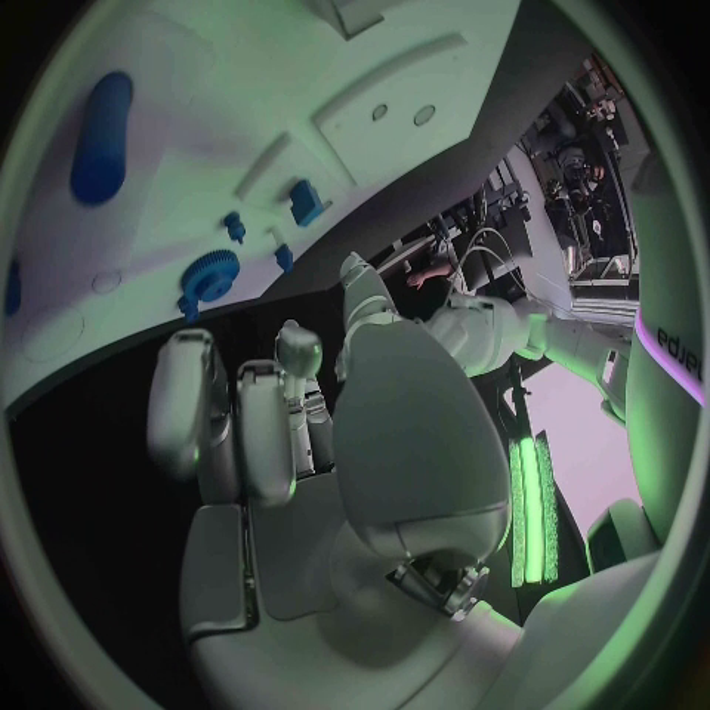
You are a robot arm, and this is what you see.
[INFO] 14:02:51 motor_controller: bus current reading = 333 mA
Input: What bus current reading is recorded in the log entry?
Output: The recorded bus current reading is 333 mA.
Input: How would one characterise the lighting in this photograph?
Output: Dim, with green and purple tints
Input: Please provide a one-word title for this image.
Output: Robotics
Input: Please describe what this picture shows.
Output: A fisheye view shows a pale robotic hand and arm beside a light-coloured surface holding several blue parts, with cluttered equipment in the background.
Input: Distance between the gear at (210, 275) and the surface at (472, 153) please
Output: 39.3cm
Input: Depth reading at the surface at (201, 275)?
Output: 14.4cm
